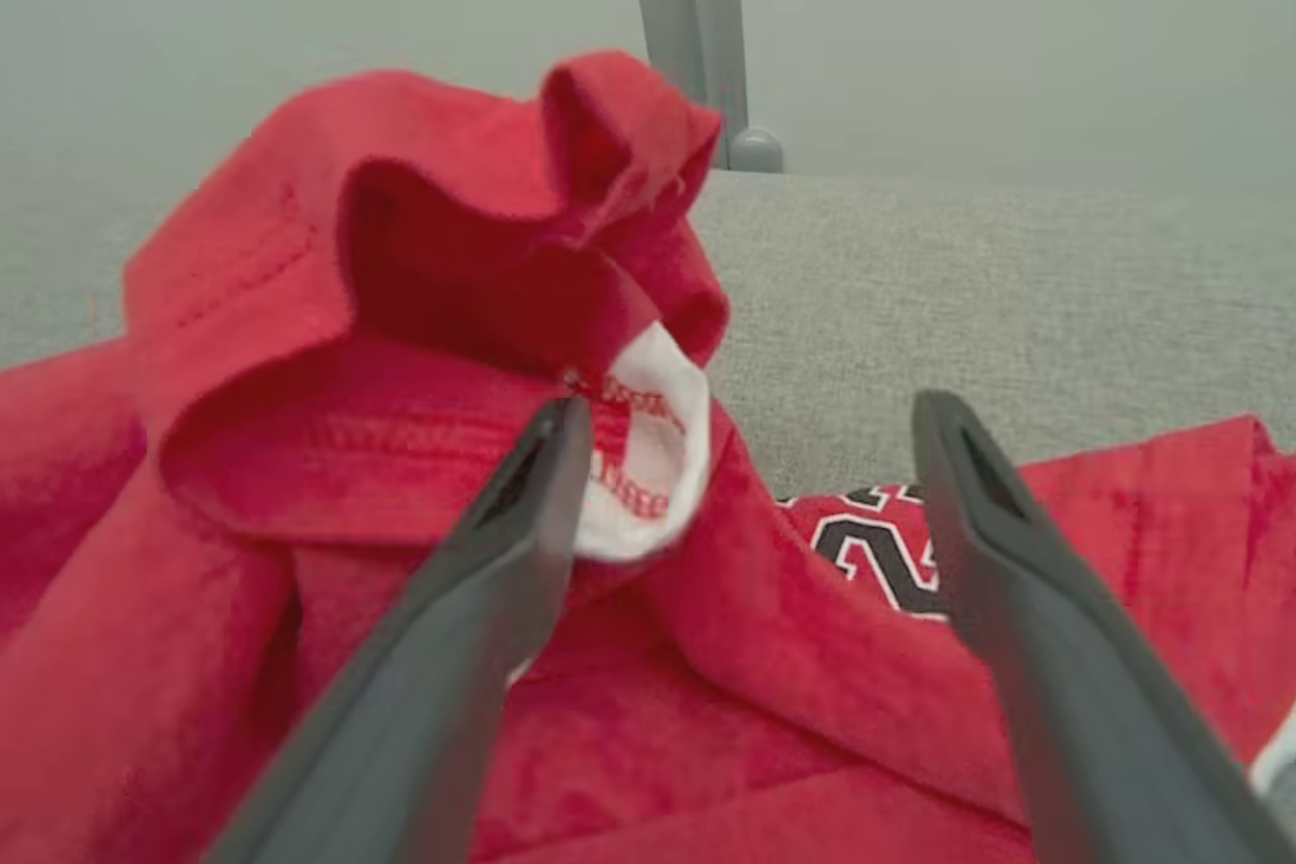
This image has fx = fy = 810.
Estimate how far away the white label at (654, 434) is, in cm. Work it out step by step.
Real size: about 3.0 cm
Edge pixels: (634, 561), (670, 334)
Size in the image = sqrt((670 - 634)^2 + (561 - 334)^2) = 230 px
Depth = focal length * real size / size in the image = 810 * 3.0 / 230 = 10.6 cm
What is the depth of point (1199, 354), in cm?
20.6
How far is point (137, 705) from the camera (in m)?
0.092
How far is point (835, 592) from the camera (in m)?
0.128
